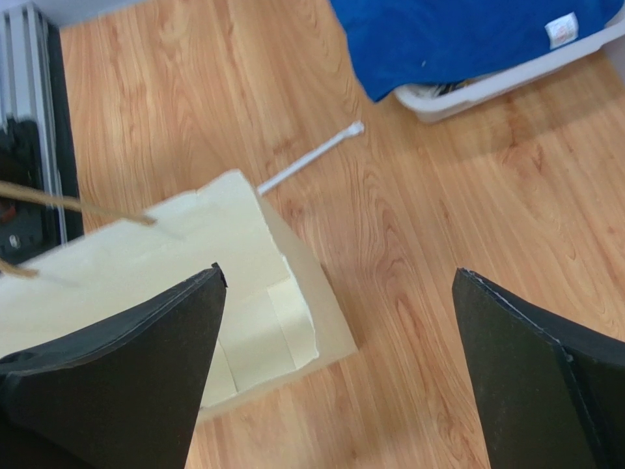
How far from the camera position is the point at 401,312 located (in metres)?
0.463

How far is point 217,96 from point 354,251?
29.1 cm

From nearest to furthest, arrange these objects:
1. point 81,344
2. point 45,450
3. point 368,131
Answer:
1. point 45,450
2. point 81,344
3. point 368,131

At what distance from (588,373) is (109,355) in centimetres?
8.4

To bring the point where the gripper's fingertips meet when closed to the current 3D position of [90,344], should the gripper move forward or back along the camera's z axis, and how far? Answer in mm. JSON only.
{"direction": "back", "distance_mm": 63}

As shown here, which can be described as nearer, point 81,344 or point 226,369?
point 81,344

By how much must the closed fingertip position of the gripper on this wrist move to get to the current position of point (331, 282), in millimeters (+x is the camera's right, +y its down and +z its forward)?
(13, 39, 338)

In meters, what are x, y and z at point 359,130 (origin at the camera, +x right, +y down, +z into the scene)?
(0.060, -0.132, 0.530)

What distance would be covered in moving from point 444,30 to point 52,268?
40.9 cm

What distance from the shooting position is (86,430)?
0.074 m

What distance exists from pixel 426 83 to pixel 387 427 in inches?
14.14

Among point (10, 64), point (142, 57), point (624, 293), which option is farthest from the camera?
point (10, 64)

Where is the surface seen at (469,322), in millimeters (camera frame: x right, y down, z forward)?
(49, 27, 128)

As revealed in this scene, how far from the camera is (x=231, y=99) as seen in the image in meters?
0.579

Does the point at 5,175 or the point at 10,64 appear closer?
the point at 5,175

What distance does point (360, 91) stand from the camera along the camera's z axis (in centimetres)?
54.7

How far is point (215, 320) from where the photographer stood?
14.3 cm

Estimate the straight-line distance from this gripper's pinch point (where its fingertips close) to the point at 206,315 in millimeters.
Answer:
45

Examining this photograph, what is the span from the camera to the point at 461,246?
18.52 inches

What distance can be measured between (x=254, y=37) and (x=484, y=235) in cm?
41.7

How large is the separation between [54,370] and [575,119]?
57.2 cm

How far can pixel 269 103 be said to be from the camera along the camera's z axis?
1.859 feet

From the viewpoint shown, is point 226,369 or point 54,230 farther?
point 54,230

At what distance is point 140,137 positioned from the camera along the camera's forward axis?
0.589 meters

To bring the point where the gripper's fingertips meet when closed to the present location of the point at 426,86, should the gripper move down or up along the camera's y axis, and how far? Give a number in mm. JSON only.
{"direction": "up", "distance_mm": 173}

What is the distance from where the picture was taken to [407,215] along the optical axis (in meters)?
0.491

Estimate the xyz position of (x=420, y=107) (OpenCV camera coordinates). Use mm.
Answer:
(108, -126, 411)
